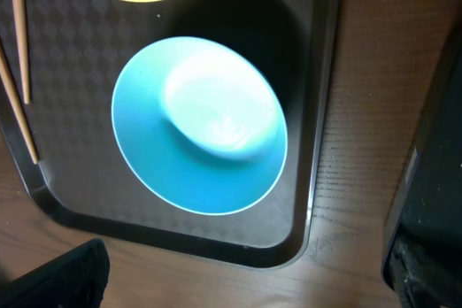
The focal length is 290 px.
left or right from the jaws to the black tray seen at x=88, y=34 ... Left
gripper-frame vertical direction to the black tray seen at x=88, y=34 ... Up
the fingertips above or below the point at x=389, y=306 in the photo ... Above
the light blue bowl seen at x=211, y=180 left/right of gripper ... Left
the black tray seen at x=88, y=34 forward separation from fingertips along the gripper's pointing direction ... 0.17 metres
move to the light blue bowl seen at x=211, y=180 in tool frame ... 0.03 metres left, 0.04 metres down, 0.13 metres forward
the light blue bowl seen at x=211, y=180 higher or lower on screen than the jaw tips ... Higher
